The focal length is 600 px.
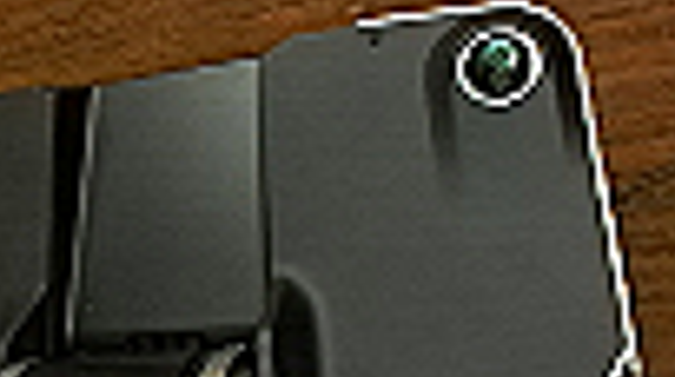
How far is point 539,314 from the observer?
0.400m

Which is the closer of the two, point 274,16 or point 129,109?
point 129,109

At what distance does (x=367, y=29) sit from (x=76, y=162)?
27.4 cm

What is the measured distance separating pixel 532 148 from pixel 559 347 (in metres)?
0.131

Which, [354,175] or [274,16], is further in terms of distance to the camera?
[274,16]

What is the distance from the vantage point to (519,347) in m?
0.399

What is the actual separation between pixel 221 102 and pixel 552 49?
0.833ft

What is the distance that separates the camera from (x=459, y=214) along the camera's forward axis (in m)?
0.418

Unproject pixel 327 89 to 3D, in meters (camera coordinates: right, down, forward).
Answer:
(-0.008, -0.074, 0.452)

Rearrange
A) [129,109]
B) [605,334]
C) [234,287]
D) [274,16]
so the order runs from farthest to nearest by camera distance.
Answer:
[274,16] → [129,109] → [234,287] → [605,334]

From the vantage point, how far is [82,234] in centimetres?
49.7

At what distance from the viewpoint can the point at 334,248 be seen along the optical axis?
42.5cm

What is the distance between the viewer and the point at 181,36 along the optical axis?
0.751 meters

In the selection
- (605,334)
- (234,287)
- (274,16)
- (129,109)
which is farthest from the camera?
(274,16)

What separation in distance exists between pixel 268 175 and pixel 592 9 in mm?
432

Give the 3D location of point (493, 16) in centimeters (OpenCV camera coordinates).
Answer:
(10.8, -12.0, 43.6)

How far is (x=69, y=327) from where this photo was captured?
0.470 meters

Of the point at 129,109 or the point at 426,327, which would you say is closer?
the point at 426,327

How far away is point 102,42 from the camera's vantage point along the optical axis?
771 mm

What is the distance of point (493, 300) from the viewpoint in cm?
40.5

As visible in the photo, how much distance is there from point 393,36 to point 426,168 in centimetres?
10.3

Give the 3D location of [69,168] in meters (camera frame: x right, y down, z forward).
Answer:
(-0.233, -0.018, 0.503)

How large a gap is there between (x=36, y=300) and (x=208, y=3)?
0.440 meters
